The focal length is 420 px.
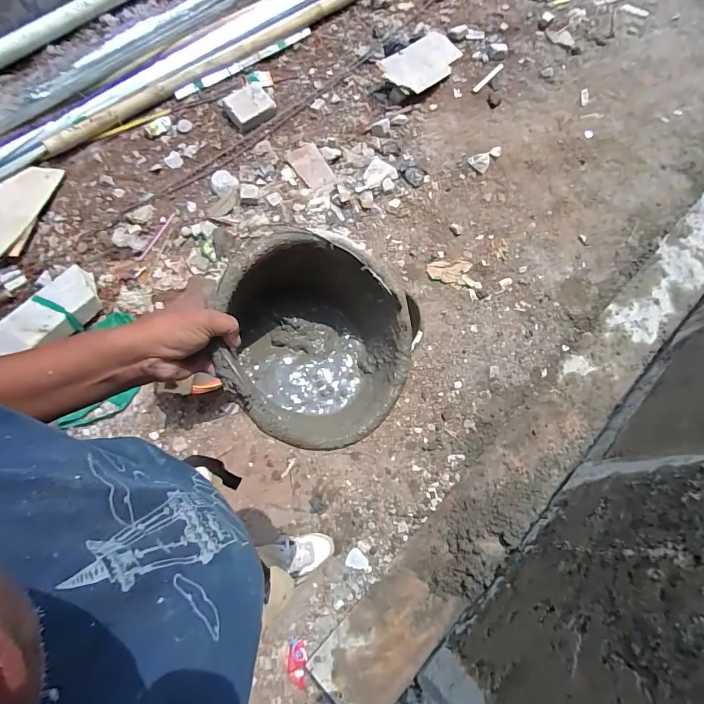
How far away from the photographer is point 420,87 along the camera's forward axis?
202.3 centimetres

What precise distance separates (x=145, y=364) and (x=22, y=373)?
99 mm

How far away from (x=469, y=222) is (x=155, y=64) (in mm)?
1719

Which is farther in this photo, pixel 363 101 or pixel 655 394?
pixel 363 101

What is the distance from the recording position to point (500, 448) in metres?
1.47

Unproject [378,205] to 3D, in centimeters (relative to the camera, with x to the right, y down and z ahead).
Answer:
(11.7, -65.0, 185.4)

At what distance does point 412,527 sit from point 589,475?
0.57 meters

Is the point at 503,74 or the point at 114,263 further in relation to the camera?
the point at 503,74

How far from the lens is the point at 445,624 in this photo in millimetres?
1260

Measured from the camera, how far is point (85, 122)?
1.96 m

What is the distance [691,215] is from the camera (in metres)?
1.83

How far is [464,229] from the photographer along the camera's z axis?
5.962 ft

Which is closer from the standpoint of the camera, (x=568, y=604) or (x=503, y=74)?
(x=568, y=604)

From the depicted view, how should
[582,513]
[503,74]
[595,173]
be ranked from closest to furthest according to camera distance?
[582,513] < [595,173] < [503,74]

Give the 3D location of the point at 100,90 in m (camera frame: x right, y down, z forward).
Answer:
(-1.238, -1.288, 2.052)

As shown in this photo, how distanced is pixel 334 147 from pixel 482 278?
0.95 meters

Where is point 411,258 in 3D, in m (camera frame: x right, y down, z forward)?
(0.250, -0.396, 1.763)

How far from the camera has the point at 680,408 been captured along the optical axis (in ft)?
3.64

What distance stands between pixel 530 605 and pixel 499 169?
1.73m

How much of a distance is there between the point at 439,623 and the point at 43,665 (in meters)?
1.33

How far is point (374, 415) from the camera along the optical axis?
1.768 ft

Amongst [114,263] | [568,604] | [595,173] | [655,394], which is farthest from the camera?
[595,173]

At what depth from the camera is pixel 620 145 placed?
197.3cm
